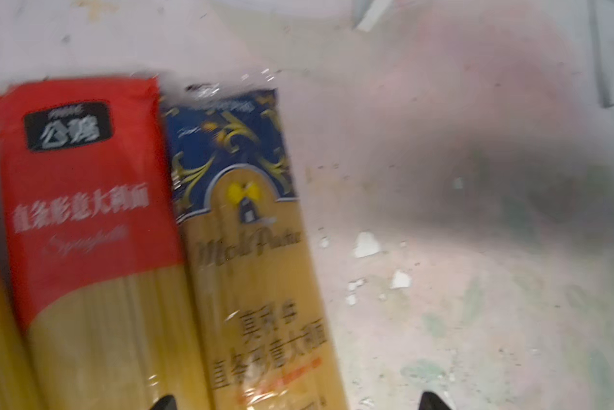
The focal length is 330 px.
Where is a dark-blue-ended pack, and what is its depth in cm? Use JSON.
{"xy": [255, 279], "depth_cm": 17.7}
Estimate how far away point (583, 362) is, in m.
0.28
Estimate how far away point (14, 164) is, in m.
0.15
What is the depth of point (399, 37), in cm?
27.8
